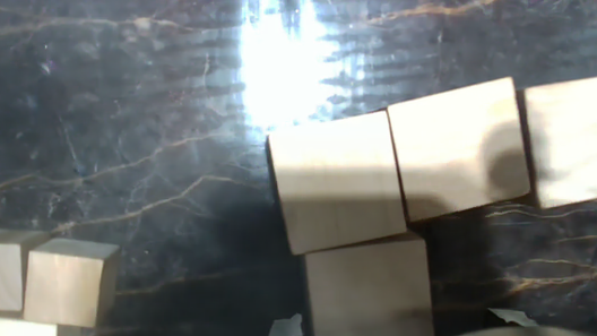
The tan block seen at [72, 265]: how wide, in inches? About 1.5 inches.
